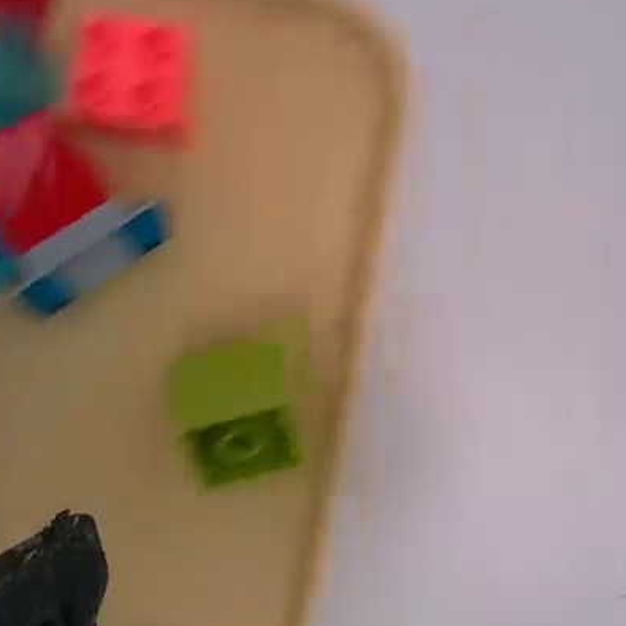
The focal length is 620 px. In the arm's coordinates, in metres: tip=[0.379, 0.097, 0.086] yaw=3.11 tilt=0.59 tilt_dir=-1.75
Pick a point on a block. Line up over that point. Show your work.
Block: pixel (129, 73)
Going straight down, the gripper lands at: (368, 469)
Error right in the image ≈ -0.075 m
Error up in the image ≈ 0.123 m
Image right, in the arm's axes = (cos(yaw), sin(yaw)) = (cos(3.11), sin(3.11)) = (-1.000, 0.032)
Image up, in the arm's axes = (-sin(yaw), cos(yaw)) = (-0.032, -1.000)
Move = error right * image right + error up * image up = -0.075 * (-1.000, 0.032) + 0.123 * (-0.032, -1.000) = (0.071, -0.125) m
New position = tip + move = (0.379, 0.097) + (0.071, -0.125) = (0.450, -0.028) m
Length of the move = sqrt(0.071^2 + (-0.125)^2) = 0.144 m
Already lined up (within 0.02 m)? 0.144 >= 0.02, so no
